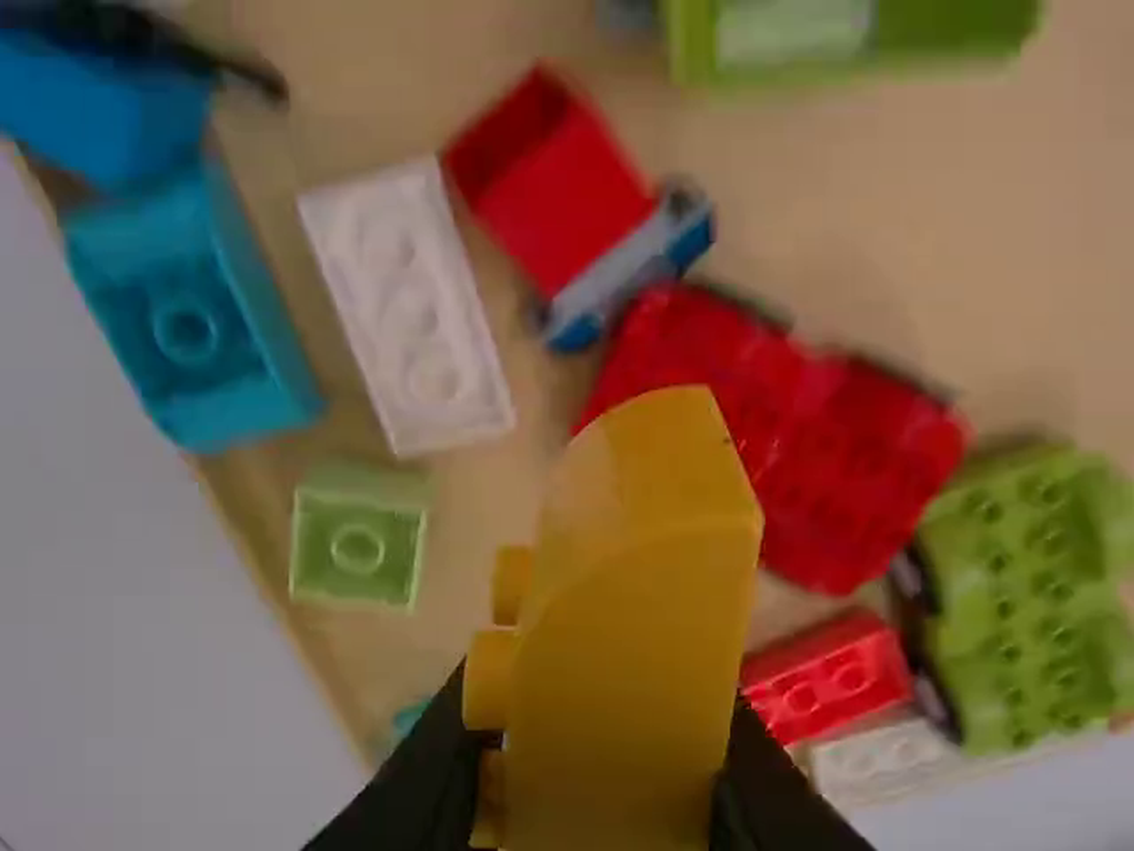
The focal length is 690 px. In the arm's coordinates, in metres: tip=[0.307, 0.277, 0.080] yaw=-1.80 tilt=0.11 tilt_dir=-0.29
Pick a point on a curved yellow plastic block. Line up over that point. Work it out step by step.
Curved yellow plastic block: pixel (621, 690)
Going straight down, the gripper lands at: (585, 683)
Offset right in the picture: about 0.002 m
Offset up in the picture: about 0.021 m
Picture right, in the arm's axes = (cos(yaw), sin(yaw)) = (cos(-1.80), sin(-1.80)) = (-0.227, -0.974)
Picture up, in the arm's axes = (-sin(yaw), cos(yaw)) = (0.974, -0.227)
Move = offset right * picture right + offset up * picture up = 0.002 * (-0.227, -0.974) + 0.021 * (0.974, -0.227) = (0.020, -0.007) m
New position = tip + move = (0.307, 0.277) + (0.020, -0.007) = (0.327, 0.270) m
Length of the move = sqrt(0.020^2 + (-0.007)^2) = 0.021 m
Lined up before moving (within 0.02 m)? 0.021 >= 0.02, so no
